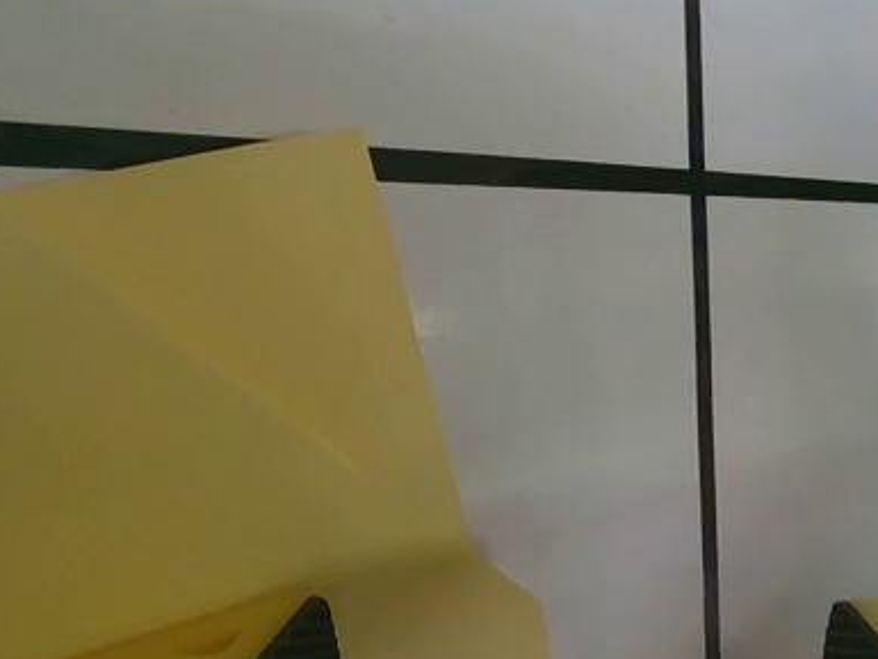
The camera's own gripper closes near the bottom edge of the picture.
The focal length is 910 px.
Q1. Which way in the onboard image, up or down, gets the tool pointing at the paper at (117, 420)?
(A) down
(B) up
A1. B

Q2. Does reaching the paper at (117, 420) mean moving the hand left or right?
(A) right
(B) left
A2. B

